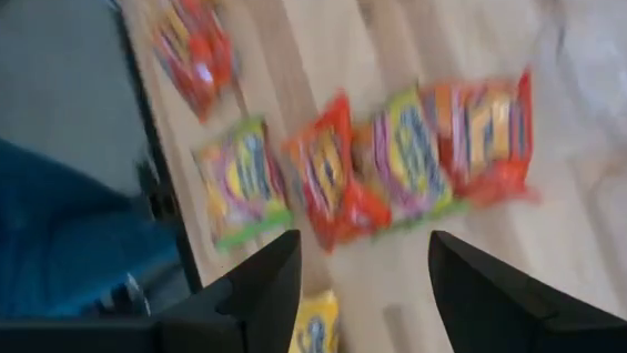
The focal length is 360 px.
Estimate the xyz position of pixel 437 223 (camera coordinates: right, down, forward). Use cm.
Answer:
(14.2, 5.4, 39.9)

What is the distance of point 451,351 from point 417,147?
236 mm

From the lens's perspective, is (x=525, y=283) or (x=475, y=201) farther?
(x=475, y=201)

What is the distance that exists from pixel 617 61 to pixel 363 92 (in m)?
0.264

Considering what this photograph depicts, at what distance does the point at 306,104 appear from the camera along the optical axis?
0.451 metres

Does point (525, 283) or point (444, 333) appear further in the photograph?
point (444, 333)

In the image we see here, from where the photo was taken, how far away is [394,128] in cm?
36.7

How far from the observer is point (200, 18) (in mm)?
444

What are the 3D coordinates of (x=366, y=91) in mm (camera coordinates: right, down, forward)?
(65, -102, 429)

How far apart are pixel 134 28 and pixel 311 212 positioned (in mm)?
383

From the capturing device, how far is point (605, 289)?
0.345 metres

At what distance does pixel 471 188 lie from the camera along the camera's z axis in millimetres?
353

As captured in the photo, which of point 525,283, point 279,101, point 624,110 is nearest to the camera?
point 525,283

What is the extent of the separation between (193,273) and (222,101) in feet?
0.785

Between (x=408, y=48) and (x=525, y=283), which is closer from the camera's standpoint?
(x=525, y=283)

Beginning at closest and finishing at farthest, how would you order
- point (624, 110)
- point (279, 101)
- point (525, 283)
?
point (525, 283) → point (624, 110) → point (279, 101)

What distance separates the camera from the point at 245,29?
47.9cm

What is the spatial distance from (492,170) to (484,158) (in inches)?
0.57

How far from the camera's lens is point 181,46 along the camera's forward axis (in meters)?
0.448

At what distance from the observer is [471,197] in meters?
0.353

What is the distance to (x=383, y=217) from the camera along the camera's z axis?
1.155ft

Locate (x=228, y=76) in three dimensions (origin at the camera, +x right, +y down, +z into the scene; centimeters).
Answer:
(-10.6, -12.6, 45.8)

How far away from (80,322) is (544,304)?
6.8cm
